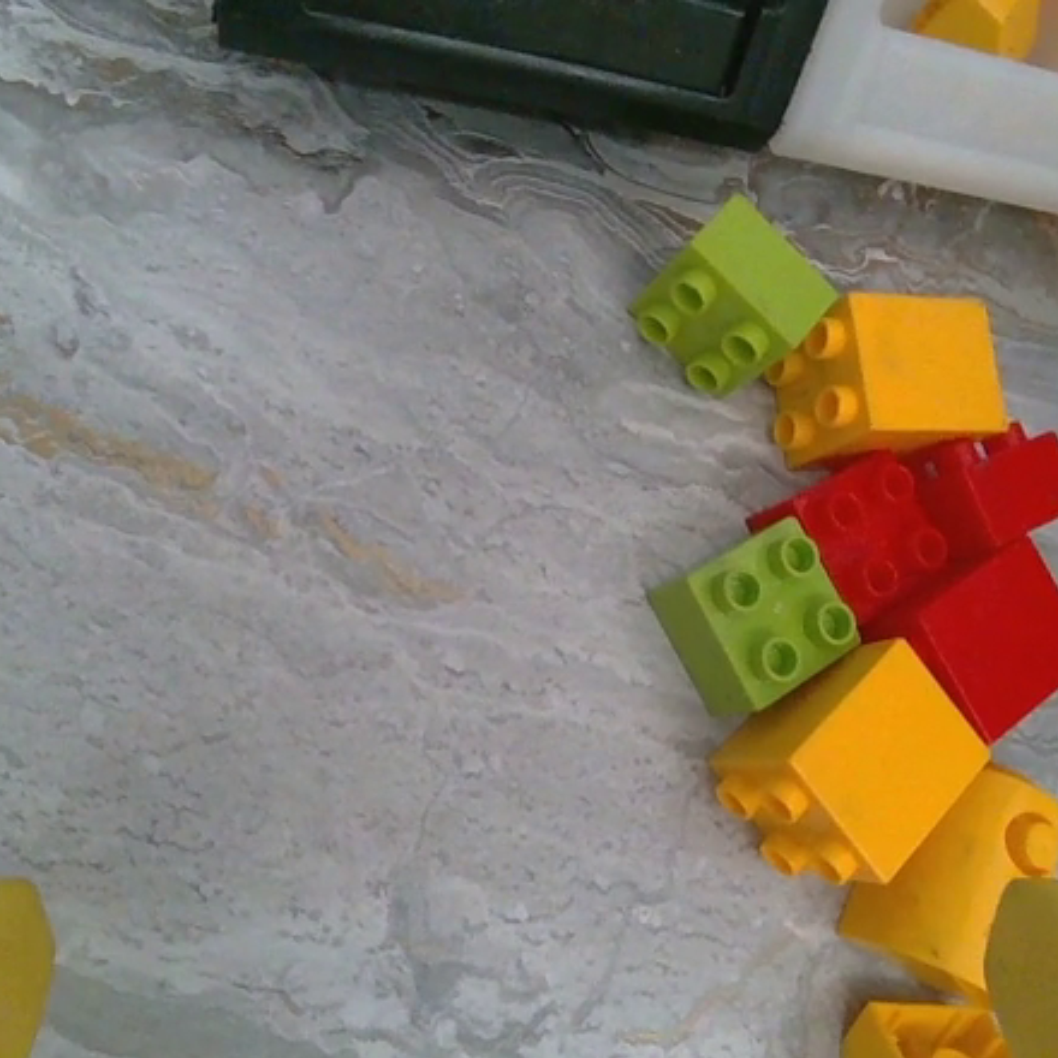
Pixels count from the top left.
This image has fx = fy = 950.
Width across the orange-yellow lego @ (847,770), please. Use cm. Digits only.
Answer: 4.9
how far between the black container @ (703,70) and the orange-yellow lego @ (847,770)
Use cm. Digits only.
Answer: 14.7
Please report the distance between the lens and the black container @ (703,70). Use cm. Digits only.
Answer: 19.8
